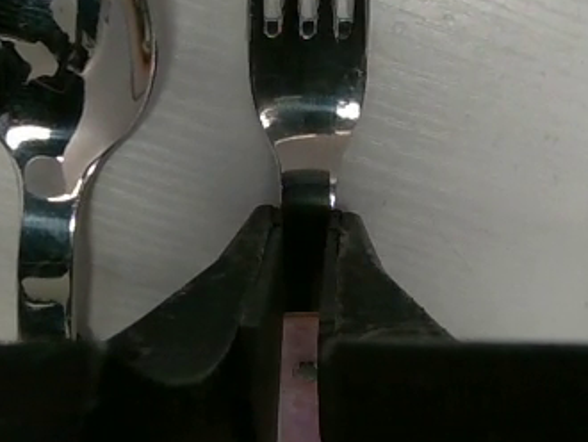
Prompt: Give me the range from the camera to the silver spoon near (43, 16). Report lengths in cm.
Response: 11.4 cm

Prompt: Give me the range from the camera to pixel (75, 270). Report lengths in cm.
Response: 15.3 cm

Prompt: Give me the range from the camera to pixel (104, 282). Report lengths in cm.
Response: 15.7 cm

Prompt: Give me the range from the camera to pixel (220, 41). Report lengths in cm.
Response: 13.8 cm

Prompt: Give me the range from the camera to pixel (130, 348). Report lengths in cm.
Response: 7.9 cm

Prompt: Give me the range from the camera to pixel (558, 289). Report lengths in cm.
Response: 15.8 cm

